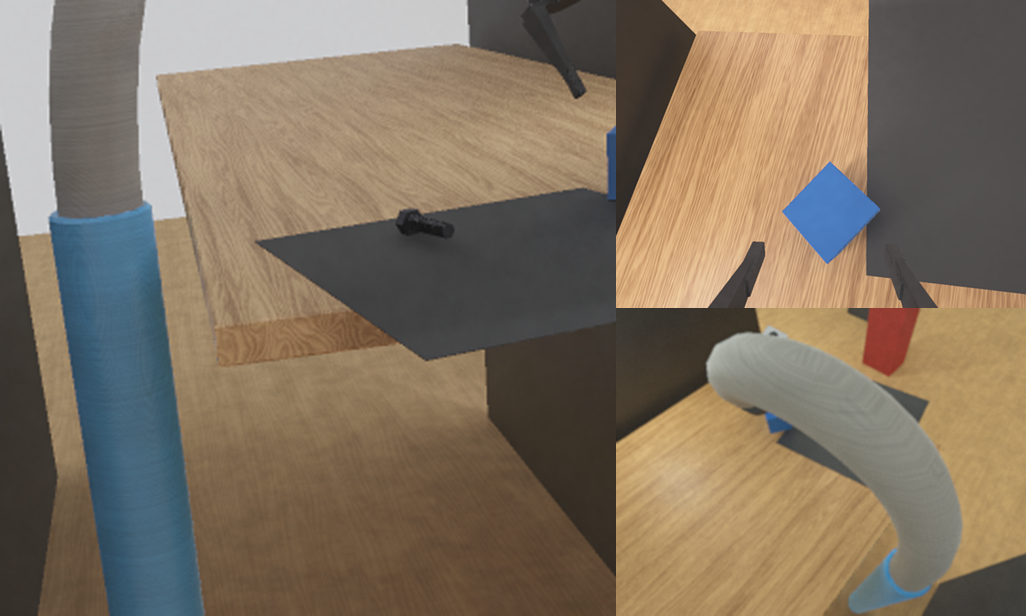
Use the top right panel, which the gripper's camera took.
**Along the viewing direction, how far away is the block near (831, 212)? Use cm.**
Measured from the camera, the block near (831, 212) is 19.3 cm away.

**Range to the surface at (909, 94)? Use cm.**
The surface at (909, 94) is at a depth of 26.1 cm.

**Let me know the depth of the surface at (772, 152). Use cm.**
The distance from the camera to the surface at (772, 152) is 28.4 cm.

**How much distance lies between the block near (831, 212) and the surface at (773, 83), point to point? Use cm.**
The segment joining the block near (831, 212) and the surface at (773, 83) has a length of 19.3 cm.

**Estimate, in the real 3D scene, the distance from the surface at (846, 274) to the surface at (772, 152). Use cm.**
Straight-line distance, the surface at (846, 274) to the surface at (772, 152): 15.4 cm.

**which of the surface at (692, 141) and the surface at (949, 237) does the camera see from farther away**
Given the surface at (692, 141) and the surface at (949, 237), the farther one from the lens is the surface at (692, 141).

